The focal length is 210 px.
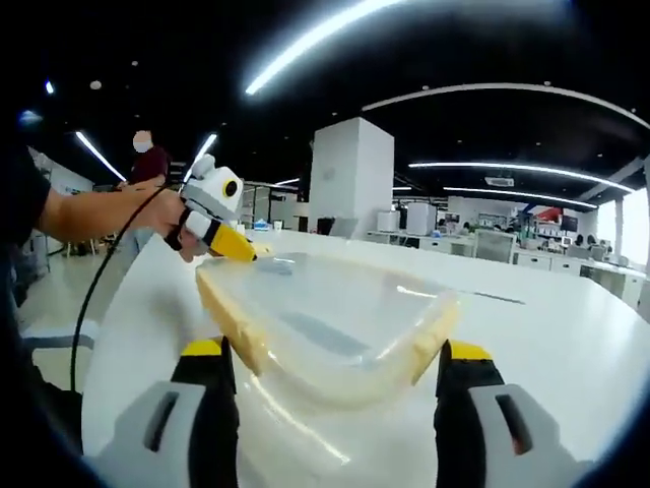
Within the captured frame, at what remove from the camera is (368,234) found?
310.1cm

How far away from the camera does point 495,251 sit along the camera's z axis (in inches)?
67.14

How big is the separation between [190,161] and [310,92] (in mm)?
4033

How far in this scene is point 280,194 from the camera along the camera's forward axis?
217.80 inches

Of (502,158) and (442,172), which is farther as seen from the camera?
(442,172)

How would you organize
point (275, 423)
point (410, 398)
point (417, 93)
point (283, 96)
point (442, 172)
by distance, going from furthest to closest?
point (442, 172)
point (283, 96)
point (417, 93)
point (410, 398)
point (275, 423)

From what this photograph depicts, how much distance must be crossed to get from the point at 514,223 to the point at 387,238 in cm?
410.1

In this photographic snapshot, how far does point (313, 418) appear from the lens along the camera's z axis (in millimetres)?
107

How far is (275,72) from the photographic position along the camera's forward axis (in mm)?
1799

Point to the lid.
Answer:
(315, 300)

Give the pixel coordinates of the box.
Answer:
(325, 325)

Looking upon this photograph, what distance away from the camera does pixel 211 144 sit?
155.64 inches

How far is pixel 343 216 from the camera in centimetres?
323.3

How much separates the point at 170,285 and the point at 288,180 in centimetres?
527.9

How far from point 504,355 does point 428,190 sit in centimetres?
588.0

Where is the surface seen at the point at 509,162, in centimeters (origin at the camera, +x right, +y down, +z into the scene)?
(374.5, -185.0, 323.9)

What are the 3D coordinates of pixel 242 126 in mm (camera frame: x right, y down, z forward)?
(-1845, -2364, 3414)

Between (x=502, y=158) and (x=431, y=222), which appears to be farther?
(x=502, y=158)

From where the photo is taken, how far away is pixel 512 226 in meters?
4.24
